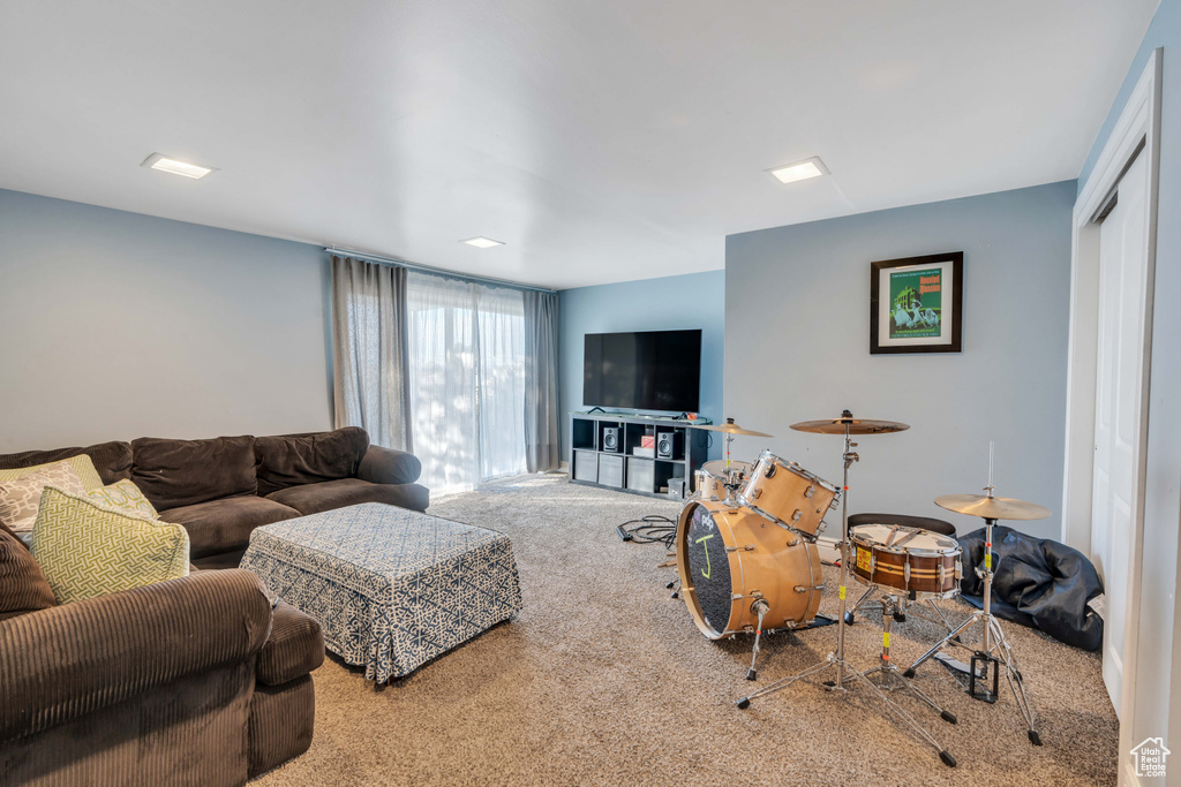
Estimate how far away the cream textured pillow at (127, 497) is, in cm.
234.4
